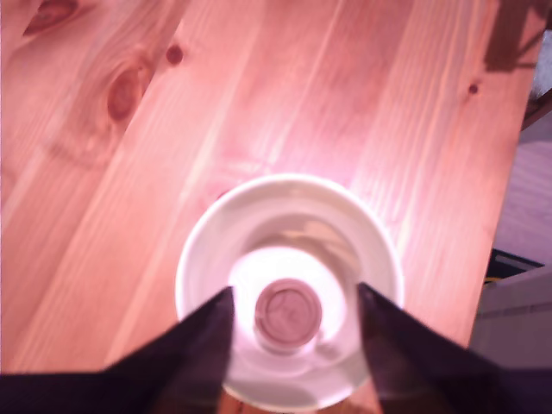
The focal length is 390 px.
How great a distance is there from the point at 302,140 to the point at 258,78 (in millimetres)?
50

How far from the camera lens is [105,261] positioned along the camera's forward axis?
0.719ft

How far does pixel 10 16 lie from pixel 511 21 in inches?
12.87

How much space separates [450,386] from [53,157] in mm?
241

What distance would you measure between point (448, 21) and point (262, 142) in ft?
0.478

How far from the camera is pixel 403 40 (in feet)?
0.820

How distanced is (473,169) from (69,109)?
0.246 m

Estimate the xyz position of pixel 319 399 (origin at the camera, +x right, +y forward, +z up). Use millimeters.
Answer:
(14, 132, -64)

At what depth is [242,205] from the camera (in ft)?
0.511

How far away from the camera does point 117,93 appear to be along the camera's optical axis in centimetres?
24.2

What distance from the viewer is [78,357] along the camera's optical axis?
0.682ft

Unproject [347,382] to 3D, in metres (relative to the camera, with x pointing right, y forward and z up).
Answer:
(0.024, 0.138, -0.061)

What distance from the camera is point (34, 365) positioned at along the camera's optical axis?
0.679 feet

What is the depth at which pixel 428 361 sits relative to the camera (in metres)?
0.079

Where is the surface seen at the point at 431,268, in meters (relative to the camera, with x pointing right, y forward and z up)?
(0.085, 0.218, -0.033)

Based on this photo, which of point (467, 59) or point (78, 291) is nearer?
point (78, 291)

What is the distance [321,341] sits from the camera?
20.1 cm

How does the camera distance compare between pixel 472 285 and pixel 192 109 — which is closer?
pixel 472 285

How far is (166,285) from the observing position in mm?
216

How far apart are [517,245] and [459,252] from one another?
0.868 meters
